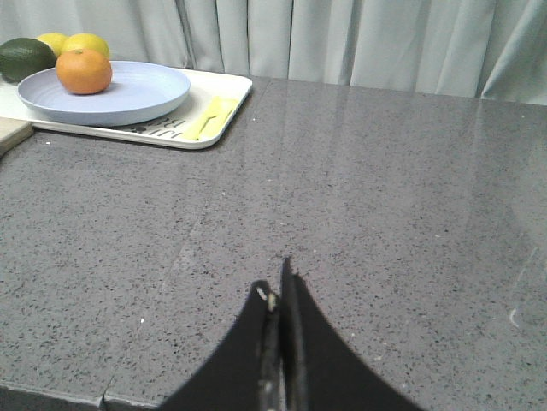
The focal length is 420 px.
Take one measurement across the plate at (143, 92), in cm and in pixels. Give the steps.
Real size ~ 21.4 cm
Edge pixels: (24, 103), (190, 85)
Size in pixels = sqrt((190 - 24)**2 + (103 - 85)**2) = 167 px
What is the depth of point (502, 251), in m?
0.385
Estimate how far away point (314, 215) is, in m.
0.415
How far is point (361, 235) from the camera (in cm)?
39.1
